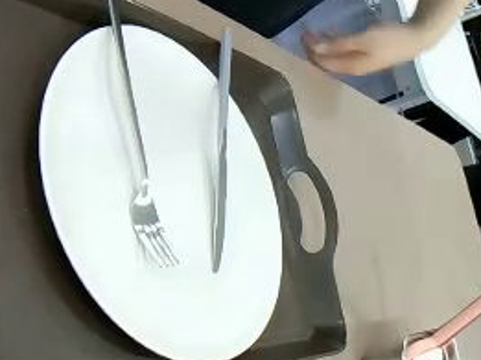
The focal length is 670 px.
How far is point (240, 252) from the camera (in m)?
0.536
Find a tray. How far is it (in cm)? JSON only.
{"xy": [56, 351], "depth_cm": 36.5}
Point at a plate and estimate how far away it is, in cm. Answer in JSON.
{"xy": [192, 314], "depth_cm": 46.0}
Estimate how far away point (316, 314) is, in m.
0.629
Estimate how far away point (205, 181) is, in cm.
52.7
